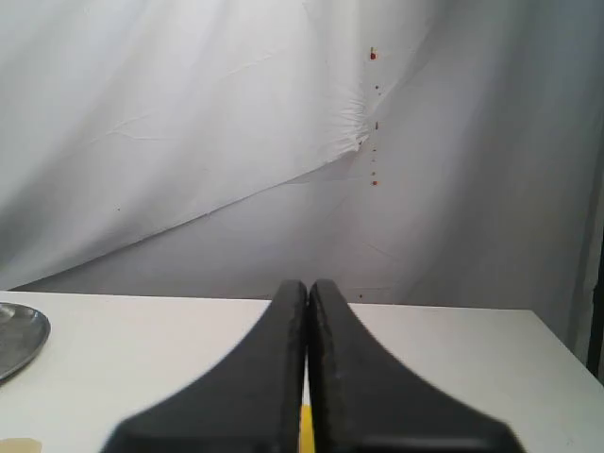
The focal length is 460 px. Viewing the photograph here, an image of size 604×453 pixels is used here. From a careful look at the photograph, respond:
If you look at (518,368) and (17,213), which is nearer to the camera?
(518,368)

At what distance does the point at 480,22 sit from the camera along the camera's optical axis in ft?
2.56

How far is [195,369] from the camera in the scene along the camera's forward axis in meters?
0.54

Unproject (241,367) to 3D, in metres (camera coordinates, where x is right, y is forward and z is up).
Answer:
(-0.010, 0.077, -0.026)

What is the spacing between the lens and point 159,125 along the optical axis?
846 mm

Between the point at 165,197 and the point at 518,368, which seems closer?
the point at 518,368

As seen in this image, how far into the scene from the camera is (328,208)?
2.917 ft

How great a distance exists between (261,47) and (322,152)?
0.21 metres

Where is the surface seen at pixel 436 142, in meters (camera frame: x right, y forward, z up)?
(0.245, 0.842, 0.119)

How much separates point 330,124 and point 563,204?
458 millimetres

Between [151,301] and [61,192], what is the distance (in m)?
0.34

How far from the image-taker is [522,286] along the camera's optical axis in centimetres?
92.2

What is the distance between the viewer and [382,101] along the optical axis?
82.3 centimetres

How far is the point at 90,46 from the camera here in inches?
31.80

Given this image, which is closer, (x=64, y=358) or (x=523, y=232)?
(x=64, y=358)

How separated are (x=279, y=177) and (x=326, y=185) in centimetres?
8.8

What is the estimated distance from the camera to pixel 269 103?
2.714 feet
